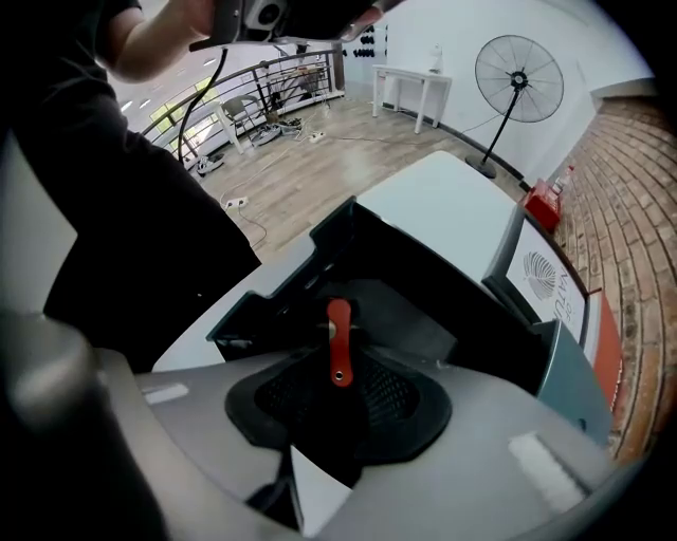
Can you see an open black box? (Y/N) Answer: Y
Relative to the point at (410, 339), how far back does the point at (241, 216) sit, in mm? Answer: About 1008 mm
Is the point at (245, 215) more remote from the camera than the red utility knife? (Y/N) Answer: Y
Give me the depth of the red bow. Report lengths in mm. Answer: I don't see the red bow anywhere in the frame.
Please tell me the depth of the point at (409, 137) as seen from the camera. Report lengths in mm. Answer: About 1514 mm
